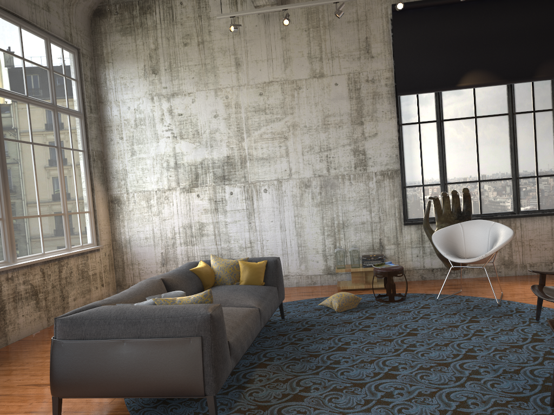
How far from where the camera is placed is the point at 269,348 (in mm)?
4990

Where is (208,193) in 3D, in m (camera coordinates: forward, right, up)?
(8.40, -1.20, 0.51)

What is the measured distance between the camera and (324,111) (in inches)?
316

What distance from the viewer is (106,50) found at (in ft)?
27.9

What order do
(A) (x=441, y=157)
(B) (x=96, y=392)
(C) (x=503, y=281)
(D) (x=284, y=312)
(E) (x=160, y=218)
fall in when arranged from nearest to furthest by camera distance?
(B) (x=96, y=392), (D) (x=284, y=312), (C) (x=503, y=281), (A) (x=441, y=157), (E) (x=160, y=218)

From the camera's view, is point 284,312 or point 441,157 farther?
point 441,157

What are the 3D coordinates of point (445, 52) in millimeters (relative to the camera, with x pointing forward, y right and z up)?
(7670, 2696, 2735)

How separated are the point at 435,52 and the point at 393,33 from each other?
0.73 meters

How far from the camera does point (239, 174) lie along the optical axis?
8.30 metres

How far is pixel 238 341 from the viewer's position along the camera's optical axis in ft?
12.8

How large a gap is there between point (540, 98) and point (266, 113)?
441 cm

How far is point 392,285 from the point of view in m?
6.53

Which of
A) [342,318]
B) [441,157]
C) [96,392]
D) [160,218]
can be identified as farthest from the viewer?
[160,218]

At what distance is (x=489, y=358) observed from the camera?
13.9 ft

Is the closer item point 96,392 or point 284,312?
point 96,392

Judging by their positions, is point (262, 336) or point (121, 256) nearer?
point (262, 336)

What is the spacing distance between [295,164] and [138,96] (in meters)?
3.03

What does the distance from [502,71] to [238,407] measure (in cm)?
667

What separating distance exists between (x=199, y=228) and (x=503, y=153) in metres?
5.24

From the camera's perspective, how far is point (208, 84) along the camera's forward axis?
27.1 feet

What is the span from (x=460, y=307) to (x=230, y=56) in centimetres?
543

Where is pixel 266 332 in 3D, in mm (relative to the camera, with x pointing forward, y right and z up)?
(5600, -123, -1282)

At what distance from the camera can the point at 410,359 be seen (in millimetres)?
4355
